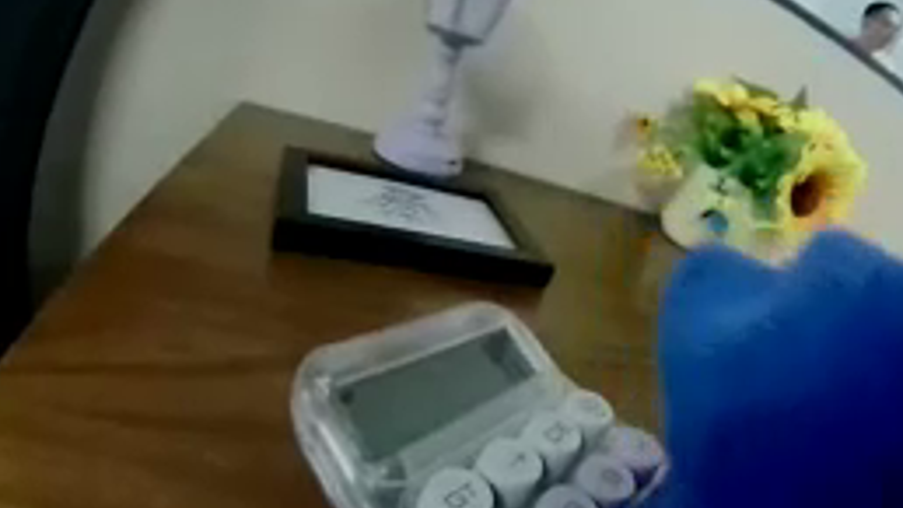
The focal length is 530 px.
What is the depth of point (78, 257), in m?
0.445
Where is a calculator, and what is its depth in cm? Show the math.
Pixel: (439, 429)
Endpoints: (300, 435), (615, 416)
Apparent size = √((615 - 300)² + (435 - 416)²) = 316 px
Real size ≈ 8.7 cm
Depth = focal length · real size / apparent size = 530 · 8.7 / 316 = 14.6 cm
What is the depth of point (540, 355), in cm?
19.2
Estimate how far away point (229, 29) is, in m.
0.391
